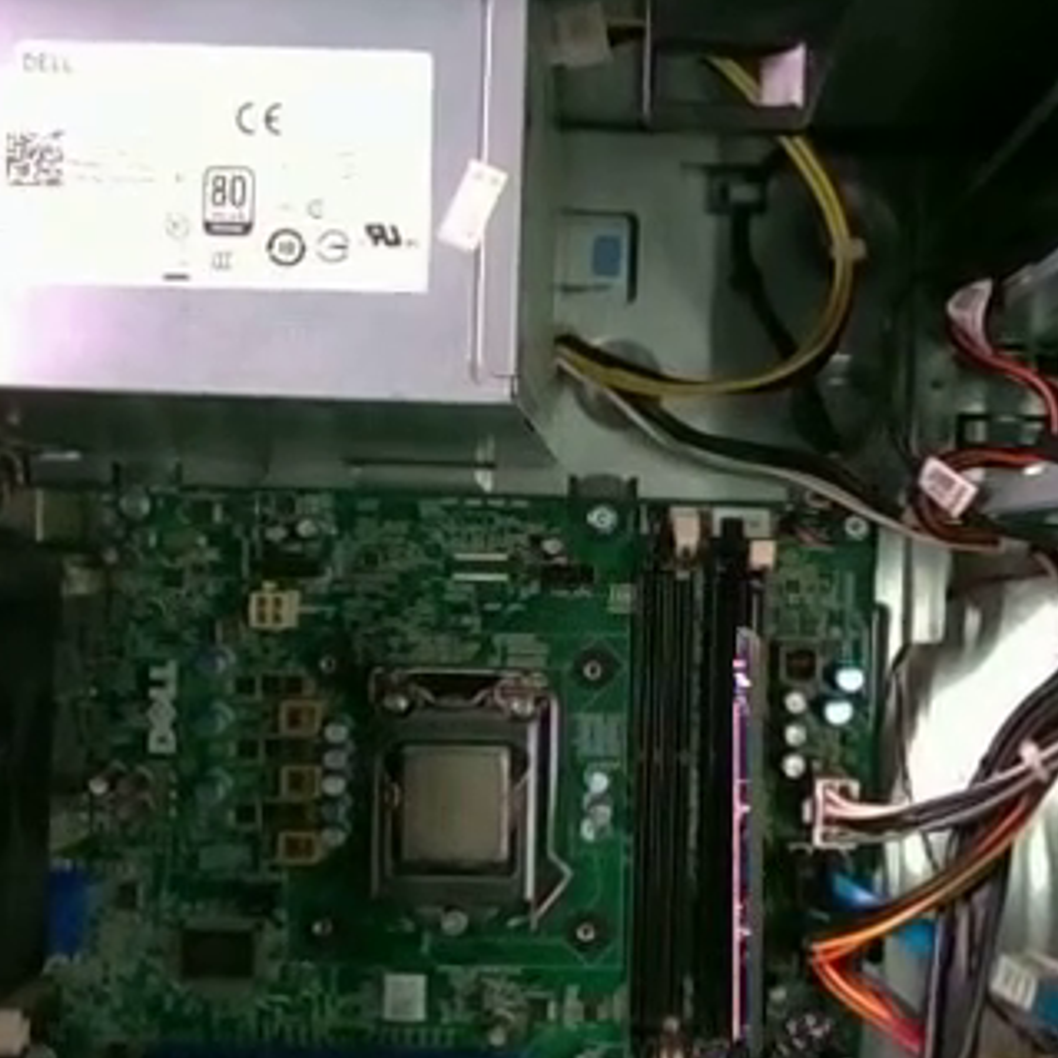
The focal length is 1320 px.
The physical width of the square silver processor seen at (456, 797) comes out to 3 cm.
